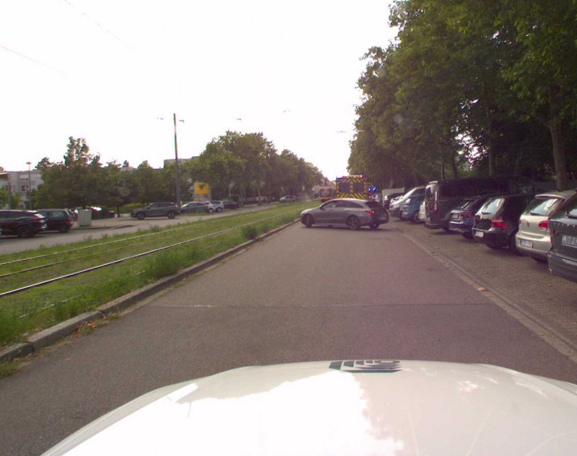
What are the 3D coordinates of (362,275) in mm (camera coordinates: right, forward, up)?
(1490, 8383, -910)

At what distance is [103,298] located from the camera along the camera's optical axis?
6.78m

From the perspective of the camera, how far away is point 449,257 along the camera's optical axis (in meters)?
10.0

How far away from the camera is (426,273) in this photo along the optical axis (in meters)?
8.36

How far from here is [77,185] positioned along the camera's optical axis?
148 feet

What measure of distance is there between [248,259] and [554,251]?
7.15m

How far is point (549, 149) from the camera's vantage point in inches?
960

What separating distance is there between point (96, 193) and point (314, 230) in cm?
3159

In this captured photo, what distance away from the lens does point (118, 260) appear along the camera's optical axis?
12230 millimetres

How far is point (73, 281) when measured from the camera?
915 centimetres

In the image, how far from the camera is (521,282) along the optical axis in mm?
6827

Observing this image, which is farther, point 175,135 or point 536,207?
point 175,135

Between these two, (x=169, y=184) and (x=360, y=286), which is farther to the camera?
(x=169, y=184)

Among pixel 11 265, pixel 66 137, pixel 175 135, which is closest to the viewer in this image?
pixel 11 265

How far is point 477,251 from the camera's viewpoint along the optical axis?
10.5 metres

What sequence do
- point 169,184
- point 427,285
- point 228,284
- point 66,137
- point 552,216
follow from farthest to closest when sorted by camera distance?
1. point 169,184
2. point 66,137
3. point 228,284
4. point 427,285
5. point 552,216

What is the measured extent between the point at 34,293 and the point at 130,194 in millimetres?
45400

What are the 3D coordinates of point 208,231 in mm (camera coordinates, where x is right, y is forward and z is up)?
(-3270, 19833, -123)

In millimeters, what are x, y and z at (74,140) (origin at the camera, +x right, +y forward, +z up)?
(-20526, 46352, 8711)

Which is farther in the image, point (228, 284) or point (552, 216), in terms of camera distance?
point (228, 284)

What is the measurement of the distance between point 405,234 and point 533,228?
9.60 metres

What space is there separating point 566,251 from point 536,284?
169 centimetres

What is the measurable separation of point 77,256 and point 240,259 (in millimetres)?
5350
